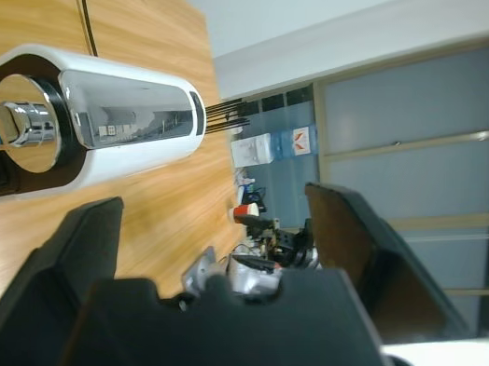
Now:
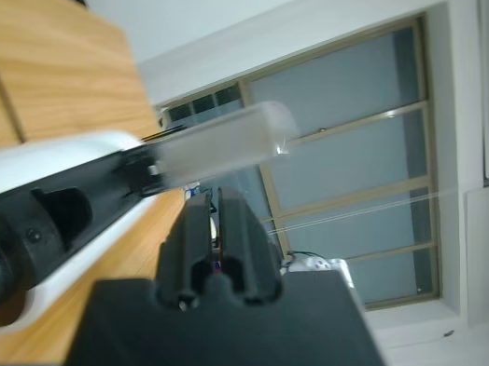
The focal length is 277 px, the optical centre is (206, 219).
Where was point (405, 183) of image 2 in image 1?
[485, 216]
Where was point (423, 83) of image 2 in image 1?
out of view
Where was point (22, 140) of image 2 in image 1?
hidden
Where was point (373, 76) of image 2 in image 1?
[465, 93]
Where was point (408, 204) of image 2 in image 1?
[484, 240]
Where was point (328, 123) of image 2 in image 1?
[405, 137]
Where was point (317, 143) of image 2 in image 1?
[389, 157]
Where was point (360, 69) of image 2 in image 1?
[451, 83]
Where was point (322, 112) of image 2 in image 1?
[400, 124]
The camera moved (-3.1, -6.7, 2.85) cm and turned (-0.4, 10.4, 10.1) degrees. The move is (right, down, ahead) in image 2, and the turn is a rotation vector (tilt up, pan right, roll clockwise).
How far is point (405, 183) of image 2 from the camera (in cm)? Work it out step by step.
Same point in image 1: (485, 216)
Lens distortion: too large to triangulate
Estimated depth ~ 238.1 cm
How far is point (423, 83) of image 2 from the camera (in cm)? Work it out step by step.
Same point in image 1: out of view, so can't triangulate
Estimated depth ~ 208.5 cm
